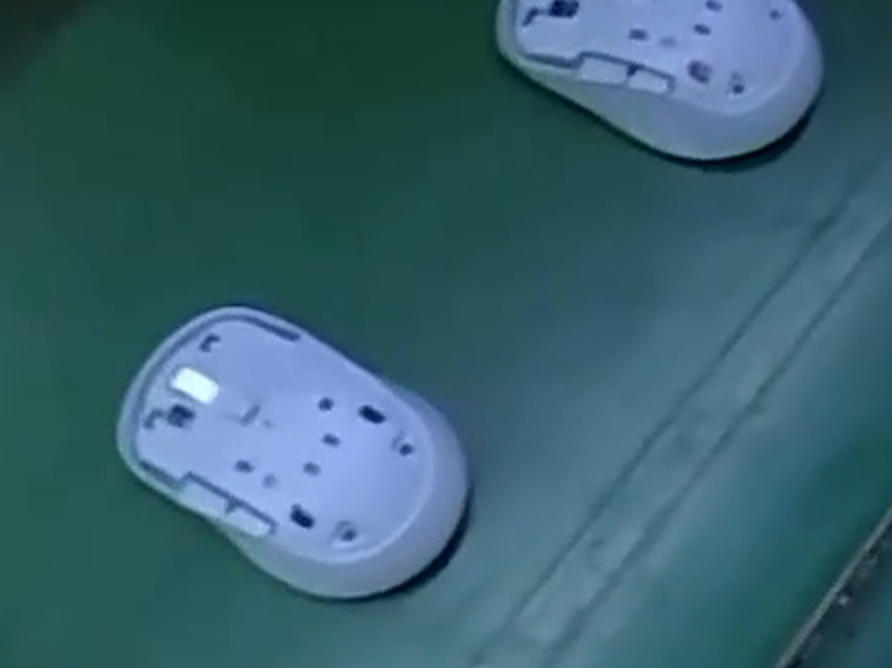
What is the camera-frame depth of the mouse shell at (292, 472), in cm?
40.0
